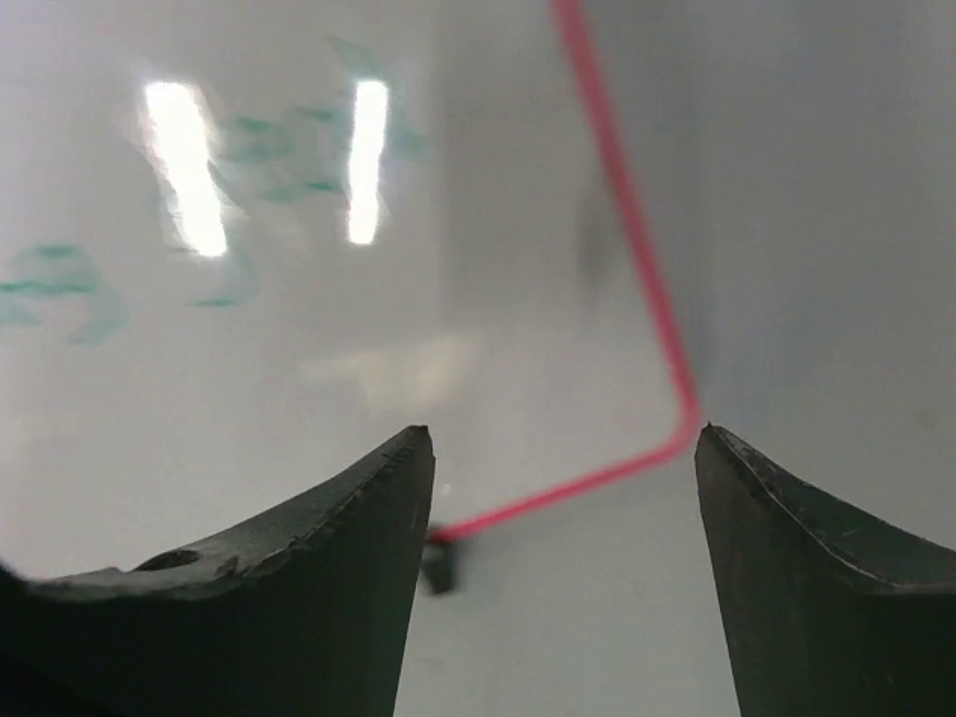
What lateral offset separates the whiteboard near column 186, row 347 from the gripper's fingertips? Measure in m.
0.150 left
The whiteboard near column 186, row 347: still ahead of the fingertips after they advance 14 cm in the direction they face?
no
